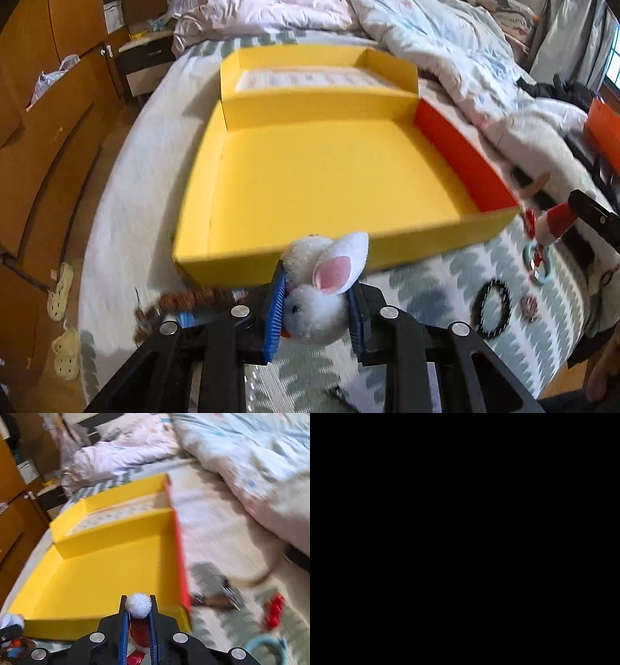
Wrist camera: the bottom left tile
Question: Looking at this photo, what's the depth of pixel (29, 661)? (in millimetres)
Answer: about 49 mm

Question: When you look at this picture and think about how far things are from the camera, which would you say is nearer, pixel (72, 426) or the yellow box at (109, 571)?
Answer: the yellow box at (109, 571)

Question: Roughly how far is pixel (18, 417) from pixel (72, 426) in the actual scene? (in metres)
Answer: about 0.736 m

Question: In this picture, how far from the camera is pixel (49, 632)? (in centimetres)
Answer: about 24.3 cm

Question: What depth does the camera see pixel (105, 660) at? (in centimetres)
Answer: about 6.3 cm

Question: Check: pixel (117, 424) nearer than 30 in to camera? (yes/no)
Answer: no

